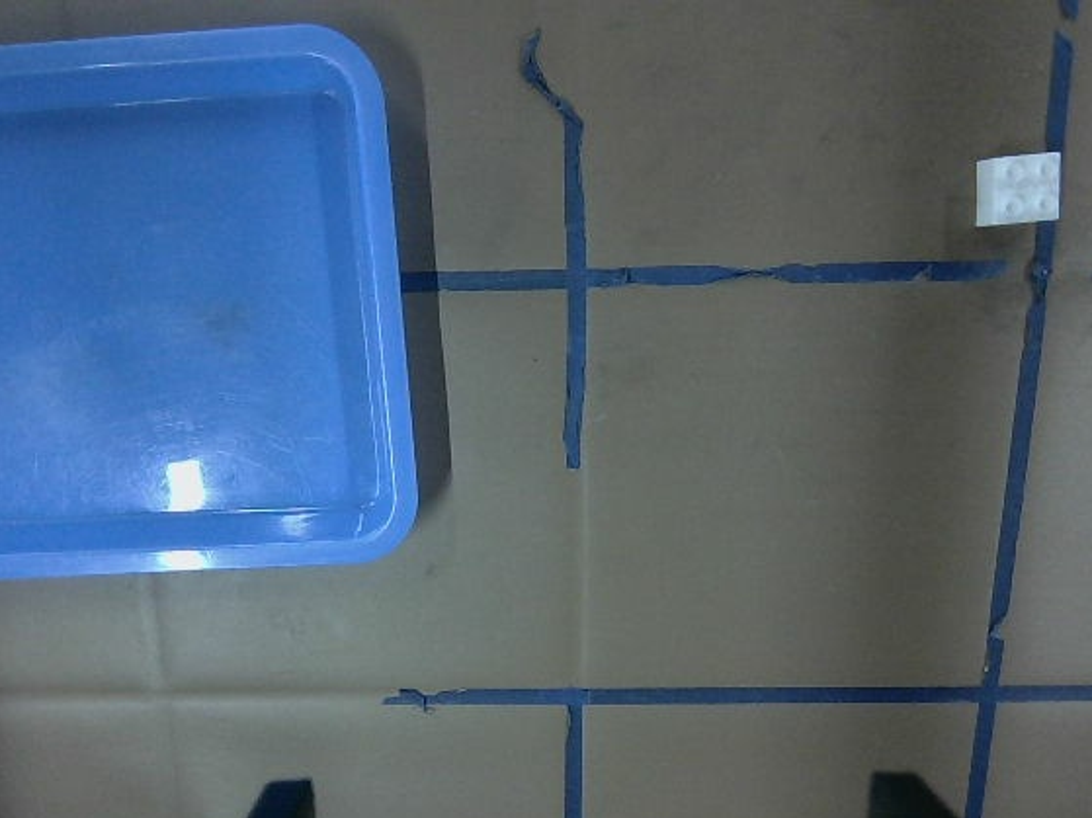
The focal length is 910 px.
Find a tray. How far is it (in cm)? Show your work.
Location: (387, 293)
Edges: (131, 37), (156, 571)
Size in pixels = √((156 − 131)² + (571 − 37)²) = 535 px
True size ≈ 26.5 cm
Distance from the camera = focal length × true size / size in pixels = 910 × 26.5 / 535 = 45.1 cm
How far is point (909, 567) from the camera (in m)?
0.50
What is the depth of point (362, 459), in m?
0.50
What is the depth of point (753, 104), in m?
0.45
